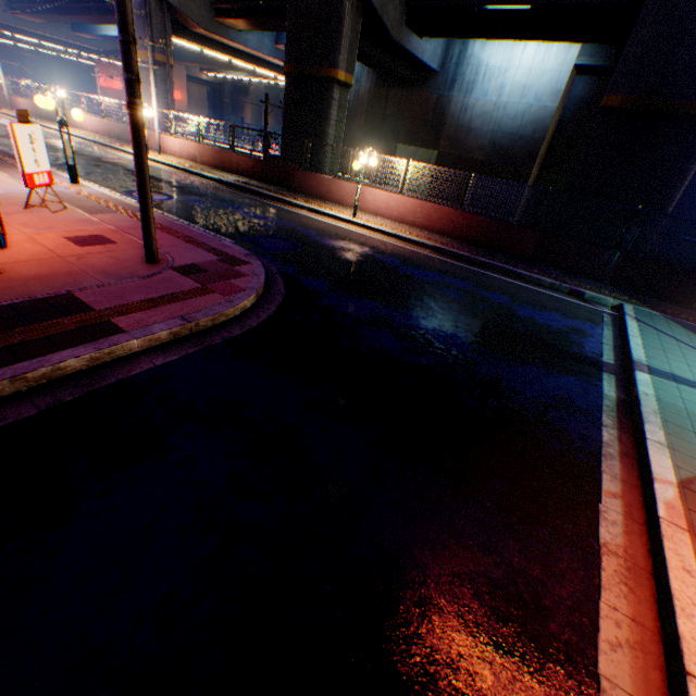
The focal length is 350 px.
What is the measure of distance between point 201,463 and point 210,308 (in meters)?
2.77

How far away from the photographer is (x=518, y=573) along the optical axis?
275 cm

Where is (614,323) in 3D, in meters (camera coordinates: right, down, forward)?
(6.53, -0.60, 8.52)

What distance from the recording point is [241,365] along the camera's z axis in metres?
4.48

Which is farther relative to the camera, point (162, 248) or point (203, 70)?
point (203, 70)

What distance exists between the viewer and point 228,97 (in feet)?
191

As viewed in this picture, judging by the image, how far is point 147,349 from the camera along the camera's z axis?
4.39 m

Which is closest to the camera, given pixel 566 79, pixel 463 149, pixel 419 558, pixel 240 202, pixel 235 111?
pixel 419 558

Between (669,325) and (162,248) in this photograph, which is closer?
(162,248)

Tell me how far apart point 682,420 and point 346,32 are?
18.1 metres

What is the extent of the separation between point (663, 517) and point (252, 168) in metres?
19.5

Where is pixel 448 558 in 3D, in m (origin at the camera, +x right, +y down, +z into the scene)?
(0.80, 1.67, 2.76)

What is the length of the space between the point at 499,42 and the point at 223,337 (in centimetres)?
2417

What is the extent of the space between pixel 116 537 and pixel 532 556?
323 cm

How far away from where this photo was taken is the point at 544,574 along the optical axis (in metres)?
2.78

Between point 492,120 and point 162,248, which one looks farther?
point 492,120

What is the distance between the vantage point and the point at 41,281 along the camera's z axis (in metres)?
5.07

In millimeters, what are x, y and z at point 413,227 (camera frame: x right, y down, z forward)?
(2631, -4805, 13914)

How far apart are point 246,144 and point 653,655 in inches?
1553

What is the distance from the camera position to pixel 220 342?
486 centimetres

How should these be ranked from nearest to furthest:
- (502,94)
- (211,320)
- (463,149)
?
(211,320) < (502,94) < (463,149)

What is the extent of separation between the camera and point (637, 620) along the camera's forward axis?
2584 millimetres

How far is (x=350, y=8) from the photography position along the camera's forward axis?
47.4 feet
